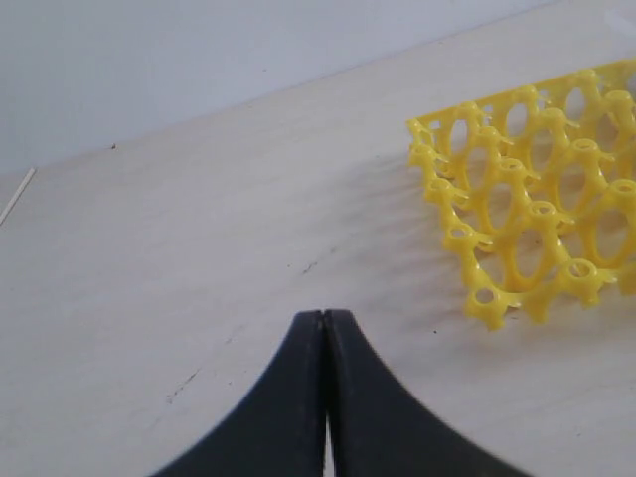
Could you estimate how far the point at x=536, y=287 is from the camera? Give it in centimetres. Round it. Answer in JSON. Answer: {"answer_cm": 28}
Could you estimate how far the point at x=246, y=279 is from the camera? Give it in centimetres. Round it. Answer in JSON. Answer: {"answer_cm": 38}
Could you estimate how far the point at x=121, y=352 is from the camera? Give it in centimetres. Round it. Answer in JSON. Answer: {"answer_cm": 36}
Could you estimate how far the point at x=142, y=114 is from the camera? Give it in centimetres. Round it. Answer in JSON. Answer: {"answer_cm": 64}
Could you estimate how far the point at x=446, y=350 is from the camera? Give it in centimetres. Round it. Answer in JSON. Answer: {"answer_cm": 29}
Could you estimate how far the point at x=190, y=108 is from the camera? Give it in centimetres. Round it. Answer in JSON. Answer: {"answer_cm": 65}
